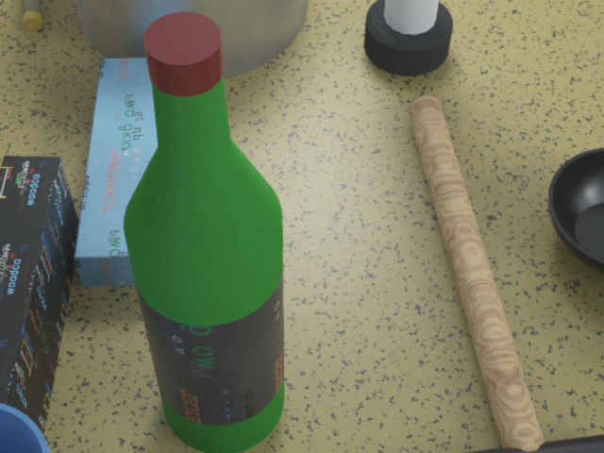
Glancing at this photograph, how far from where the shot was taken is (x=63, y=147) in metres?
0.746

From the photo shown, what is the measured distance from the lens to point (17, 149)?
744 millimetres

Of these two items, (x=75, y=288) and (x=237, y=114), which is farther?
(x=237, y=114)

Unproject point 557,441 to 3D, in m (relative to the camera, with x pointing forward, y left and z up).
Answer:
(0.585, -0.151, -0.127)

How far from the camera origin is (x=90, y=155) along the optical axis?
69.6cm

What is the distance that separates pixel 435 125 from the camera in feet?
2.390

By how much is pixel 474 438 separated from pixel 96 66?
42.0 cm

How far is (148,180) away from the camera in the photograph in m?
0.441

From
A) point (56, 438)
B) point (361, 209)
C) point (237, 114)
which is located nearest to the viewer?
point (56, 438)

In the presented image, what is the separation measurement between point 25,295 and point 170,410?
0.107 metres

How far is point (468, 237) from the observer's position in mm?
668

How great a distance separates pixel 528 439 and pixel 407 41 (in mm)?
331

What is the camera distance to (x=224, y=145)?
1.378 ft

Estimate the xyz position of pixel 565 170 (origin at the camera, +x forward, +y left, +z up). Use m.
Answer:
(0.695, -0.185, 0.039)

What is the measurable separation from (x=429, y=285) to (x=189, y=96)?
33.0 centimetres

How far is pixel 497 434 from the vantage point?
2.000ft

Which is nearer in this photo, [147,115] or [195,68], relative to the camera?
[195,68]
